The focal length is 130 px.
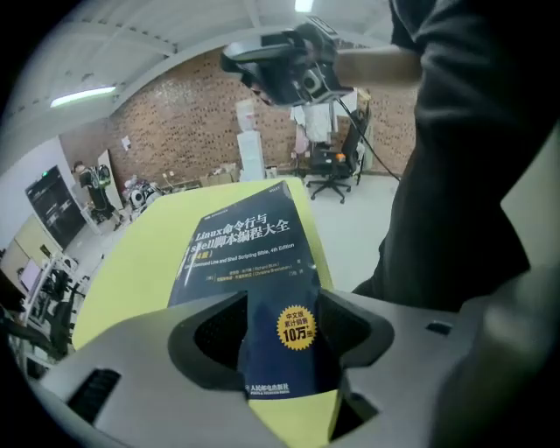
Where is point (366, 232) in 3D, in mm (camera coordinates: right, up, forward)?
(959, -73, 1385)

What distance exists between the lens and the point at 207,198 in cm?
40.1

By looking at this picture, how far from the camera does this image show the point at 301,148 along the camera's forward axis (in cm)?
181.2

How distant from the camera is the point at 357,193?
190.7 cm

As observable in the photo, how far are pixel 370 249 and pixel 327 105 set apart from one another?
1891 millimetres

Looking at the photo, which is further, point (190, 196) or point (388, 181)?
point (388, 181)

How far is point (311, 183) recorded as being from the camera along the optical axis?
6.800 feet

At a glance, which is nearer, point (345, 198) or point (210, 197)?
point (210, 197)

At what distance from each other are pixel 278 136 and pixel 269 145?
9.40 inches

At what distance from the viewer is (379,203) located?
1730mm

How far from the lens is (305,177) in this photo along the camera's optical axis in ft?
7.62

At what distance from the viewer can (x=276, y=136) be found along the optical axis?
2.12 m

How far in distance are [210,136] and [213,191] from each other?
8.387 ft

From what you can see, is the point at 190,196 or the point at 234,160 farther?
the point at 234,160

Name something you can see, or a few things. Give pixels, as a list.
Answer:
- dark blue paperback book [249, 246]

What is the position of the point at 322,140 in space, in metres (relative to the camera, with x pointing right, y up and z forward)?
(0.565, 1.232, 1.671)

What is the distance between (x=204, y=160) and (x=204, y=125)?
2.337 feet

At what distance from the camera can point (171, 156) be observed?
2.24 meters
